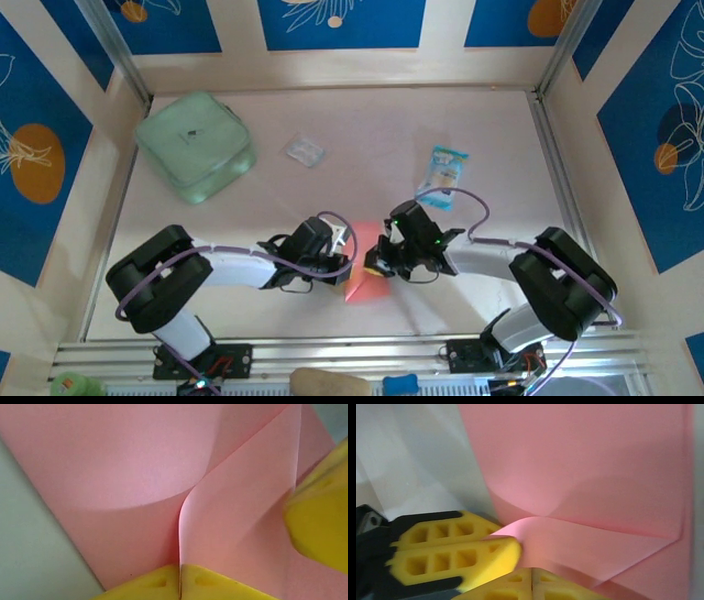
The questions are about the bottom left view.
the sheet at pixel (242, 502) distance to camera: 4.4 inches.
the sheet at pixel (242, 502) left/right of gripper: Right.
